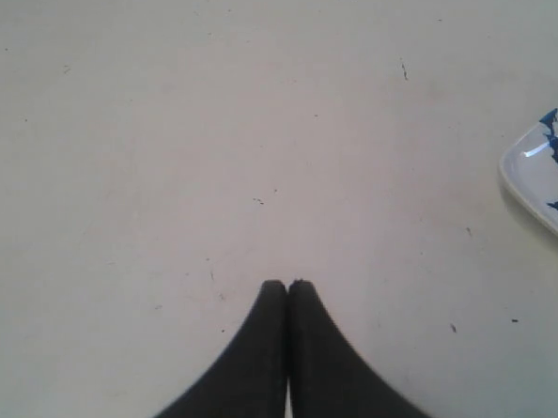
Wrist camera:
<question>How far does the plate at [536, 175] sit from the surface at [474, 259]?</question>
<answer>6.5cm.</answer>
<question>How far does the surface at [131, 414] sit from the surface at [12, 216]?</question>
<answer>15.1cm.</answer>
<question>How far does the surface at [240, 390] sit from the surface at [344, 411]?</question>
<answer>1.6cm.</answer>
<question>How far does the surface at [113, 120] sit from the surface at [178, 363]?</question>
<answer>18.5cm.</answer>
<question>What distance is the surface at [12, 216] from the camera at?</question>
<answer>28.6cm.</answer>
